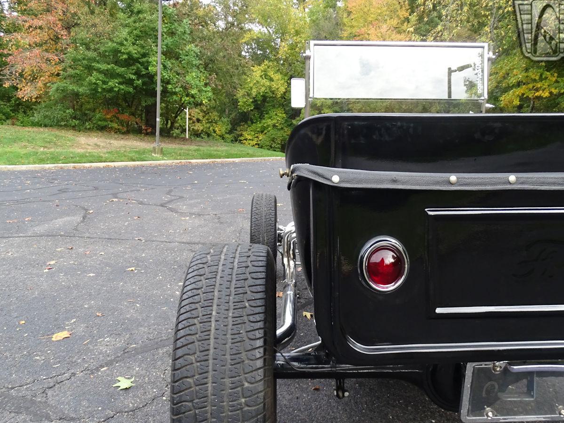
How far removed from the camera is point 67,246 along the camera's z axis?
5036 millimetres

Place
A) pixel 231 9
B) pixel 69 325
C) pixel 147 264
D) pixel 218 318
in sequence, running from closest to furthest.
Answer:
pixel 218 318, pixel 69 325, pixel 147 264, pixel 231 9

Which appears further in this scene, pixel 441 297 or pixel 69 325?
pixel 69 325

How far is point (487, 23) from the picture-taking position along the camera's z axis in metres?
9.84

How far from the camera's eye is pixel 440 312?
47.2 inches

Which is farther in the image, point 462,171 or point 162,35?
point 162,35

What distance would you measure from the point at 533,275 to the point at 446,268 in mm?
233

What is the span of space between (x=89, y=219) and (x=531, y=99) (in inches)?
398

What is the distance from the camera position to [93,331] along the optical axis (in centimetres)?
299

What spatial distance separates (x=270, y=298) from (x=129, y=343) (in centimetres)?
169

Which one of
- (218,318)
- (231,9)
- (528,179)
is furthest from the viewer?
(231,9)

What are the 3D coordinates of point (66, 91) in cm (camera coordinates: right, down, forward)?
(-1056, -587, 2218)

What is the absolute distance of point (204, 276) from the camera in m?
1.52

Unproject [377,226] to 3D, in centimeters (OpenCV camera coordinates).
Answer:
(25, 4, 117)

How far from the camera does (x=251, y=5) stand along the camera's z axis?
97.8 feet

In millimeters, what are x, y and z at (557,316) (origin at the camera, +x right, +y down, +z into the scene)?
(747, 283, 1216)

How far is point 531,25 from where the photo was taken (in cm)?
886

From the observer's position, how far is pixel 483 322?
1207 millimetres

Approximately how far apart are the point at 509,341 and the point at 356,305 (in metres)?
0.44

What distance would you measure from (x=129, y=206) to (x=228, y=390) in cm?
670

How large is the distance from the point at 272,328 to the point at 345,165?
0.60m

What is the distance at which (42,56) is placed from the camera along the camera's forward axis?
856 inches
